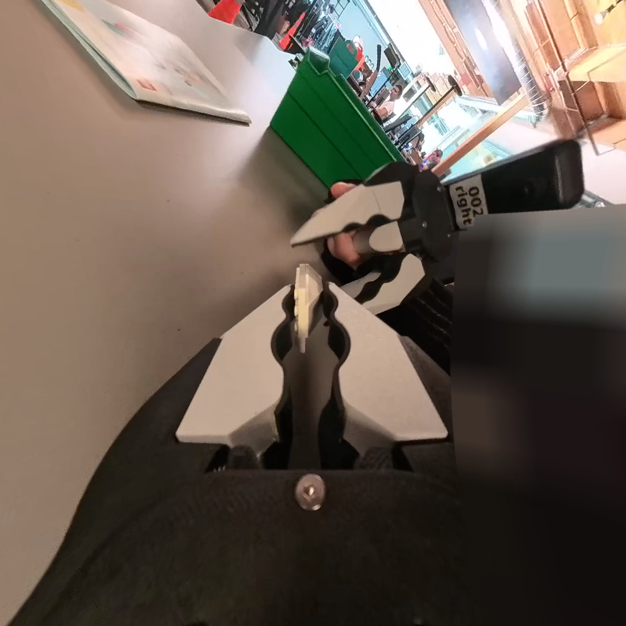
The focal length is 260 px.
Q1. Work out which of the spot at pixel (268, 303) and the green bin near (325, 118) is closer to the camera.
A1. Closer: the spot at pixel (268, 303)

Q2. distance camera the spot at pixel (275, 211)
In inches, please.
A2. Around 10.9in.

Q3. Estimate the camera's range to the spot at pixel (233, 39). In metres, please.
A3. 0.496m from the camera.

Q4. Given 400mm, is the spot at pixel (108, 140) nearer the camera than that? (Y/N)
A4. Y

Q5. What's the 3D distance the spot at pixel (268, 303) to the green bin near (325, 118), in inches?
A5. Around 14.6in.

